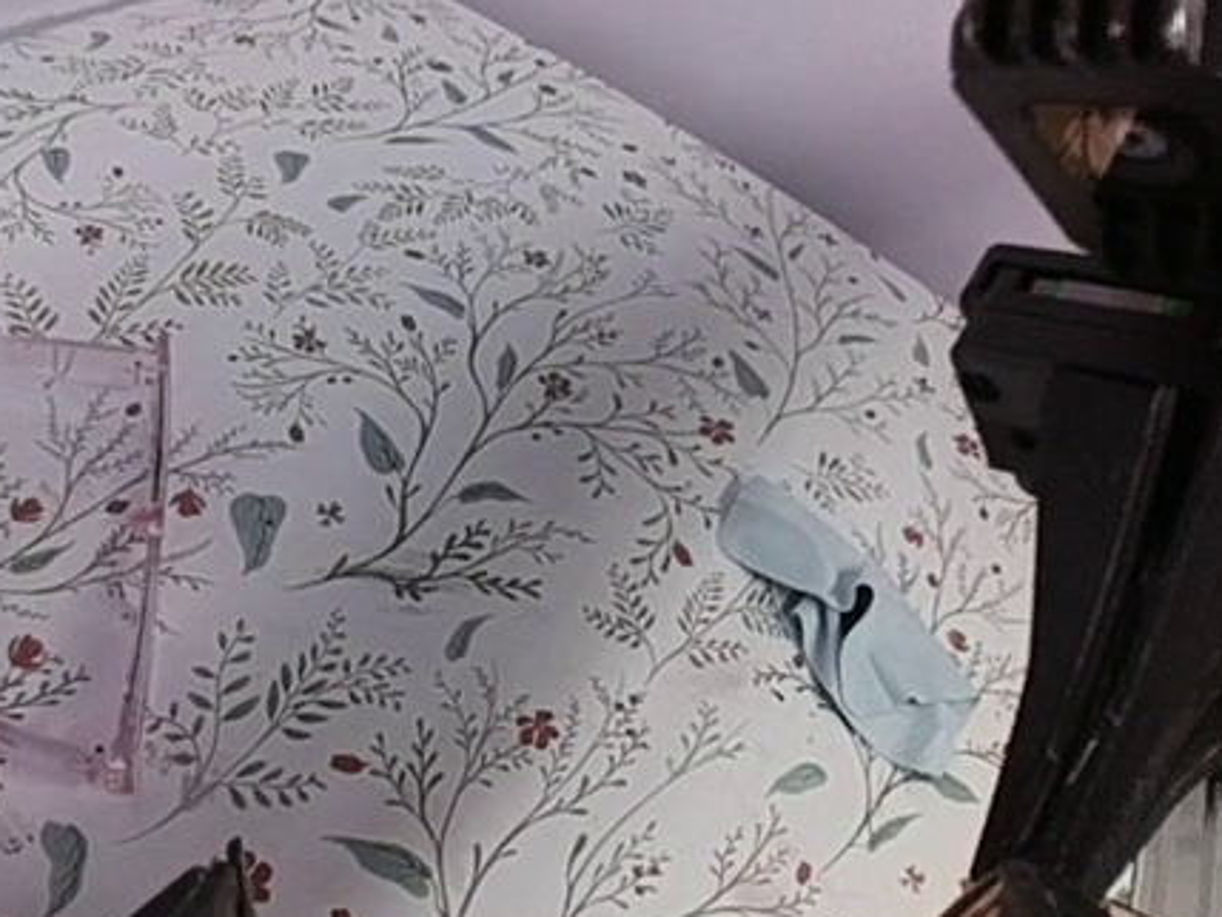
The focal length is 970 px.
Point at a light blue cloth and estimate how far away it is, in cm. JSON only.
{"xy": [898, 687], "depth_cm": 35.9}
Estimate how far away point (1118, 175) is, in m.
0.09
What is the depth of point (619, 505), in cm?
37.8
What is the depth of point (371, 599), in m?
0.31
